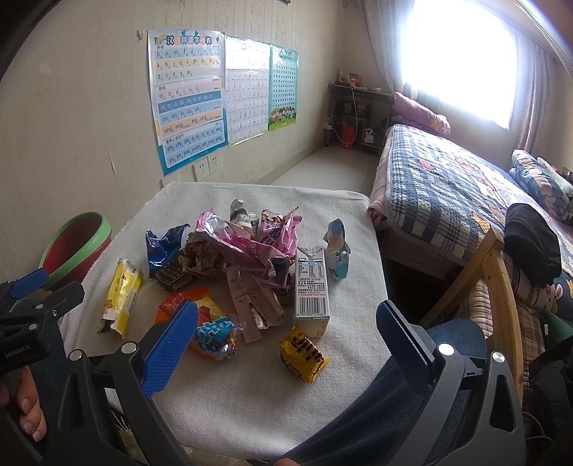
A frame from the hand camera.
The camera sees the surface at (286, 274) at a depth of 24cm.
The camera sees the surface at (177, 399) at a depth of 18cm.
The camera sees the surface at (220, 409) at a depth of 18cm.
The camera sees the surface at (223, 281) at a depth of 31cm.
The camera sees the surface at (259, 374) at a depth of 22cm.
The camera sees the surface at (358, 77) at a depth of 190cm.
